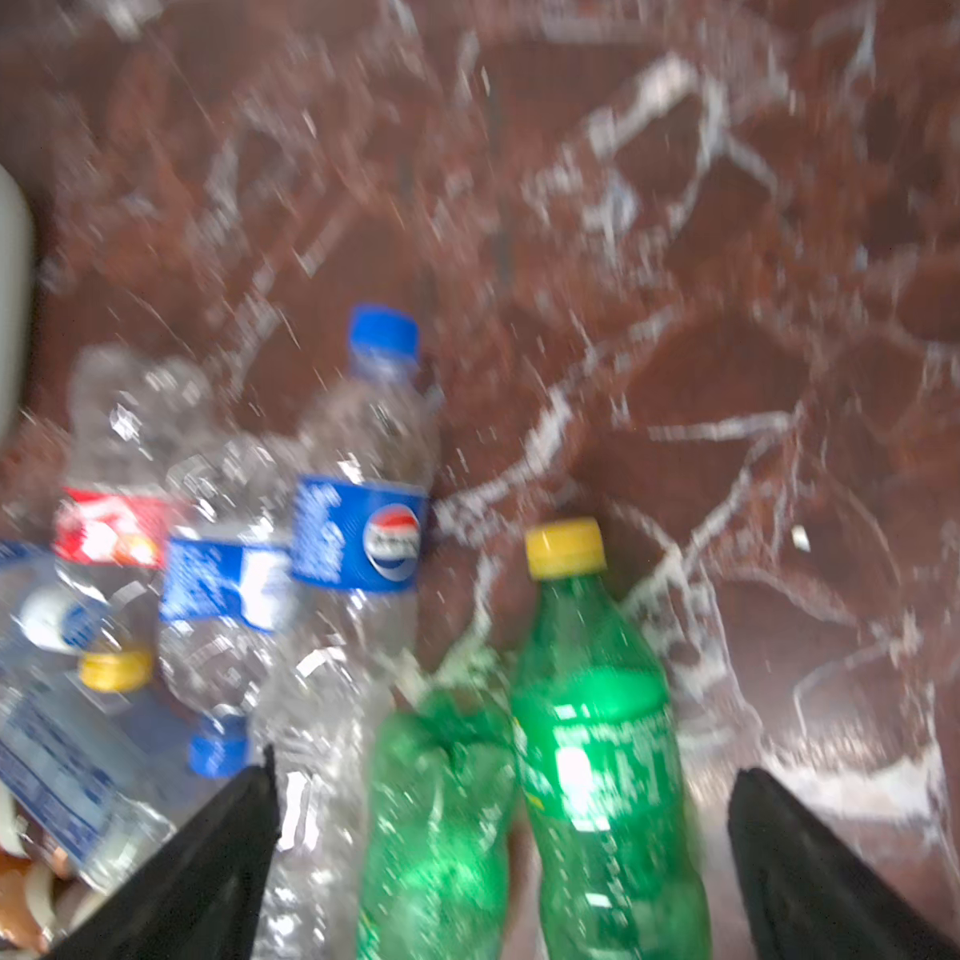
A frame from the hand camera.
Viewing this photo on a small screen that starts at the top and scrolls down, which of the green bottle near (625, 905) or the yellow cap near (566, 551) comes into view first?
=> the yellow cap
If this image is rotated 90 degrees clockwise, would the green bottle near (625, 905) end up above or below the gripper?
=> below
